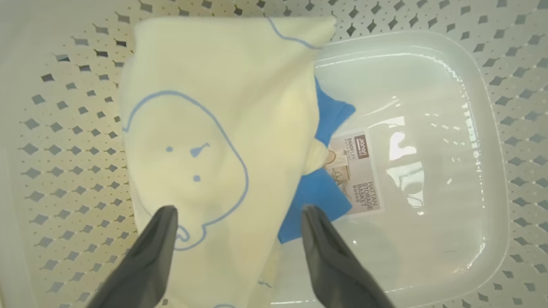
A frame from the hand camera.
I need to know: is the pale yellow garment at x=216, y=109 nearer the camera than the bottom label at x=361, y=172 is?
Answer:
Yes
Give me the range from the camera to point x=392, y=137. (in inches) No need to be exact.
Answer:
9 in
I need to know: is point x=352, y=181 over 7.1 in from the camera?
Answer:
Yes
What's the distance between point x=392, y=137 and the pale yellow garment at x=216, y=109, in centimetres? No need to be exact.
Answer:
14 cm
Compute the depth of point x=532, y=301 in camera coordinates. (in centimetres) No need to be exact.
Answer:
17 cm
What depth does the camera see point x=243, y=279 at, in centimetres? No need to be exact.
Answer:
16 cm
